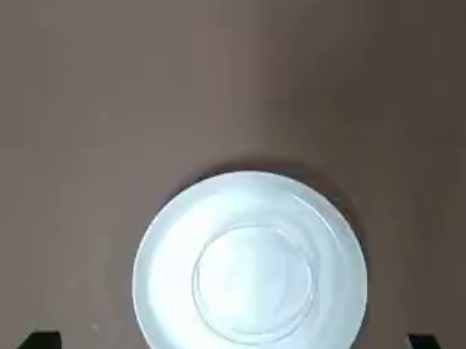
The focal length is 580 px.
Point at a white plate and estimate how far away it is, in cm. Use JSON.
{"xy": [250, 277], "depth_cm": 47.4}
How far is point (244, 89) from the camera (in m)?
0.468
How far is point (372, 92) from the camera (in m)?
0.468
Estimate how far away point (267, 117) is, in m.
0.470
